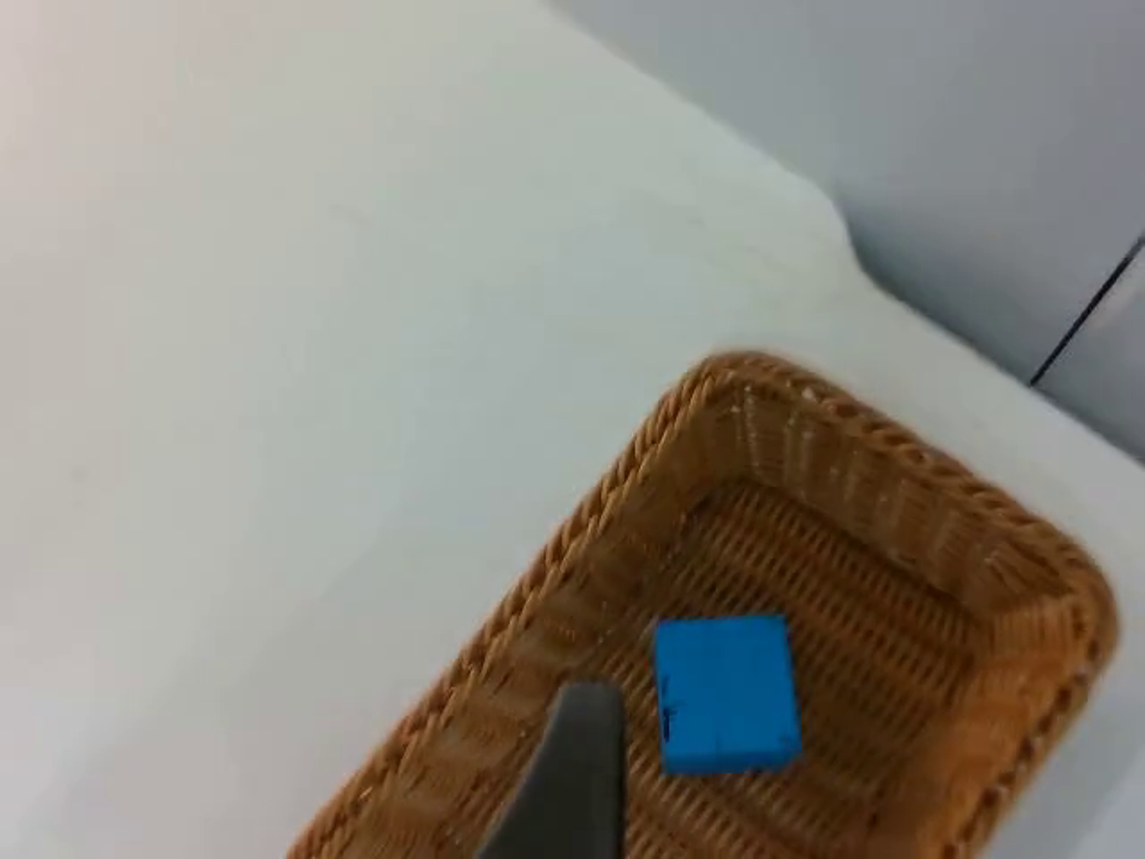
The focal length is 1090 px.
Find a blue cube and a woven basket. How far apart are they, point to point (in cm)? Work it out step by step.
Blue cube: pixel (725, 688), depth: about 39.5 cm
Woven basket: pixel (952, 621), depth: about 45.4 cm
Gap in the image plane: about 10.3 cm
Depth gap = 45.4 - 39.5 = 5.9 cm
Straight-line distance = sqrt(gap in the image plane^2 + depth gap^2) = sqrt(10.3^2 + 5.9^2) = 11.9 cm
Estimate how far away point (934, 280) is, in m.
0.546
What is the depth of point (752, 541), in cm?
47.0
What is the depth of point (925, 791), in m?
0.416
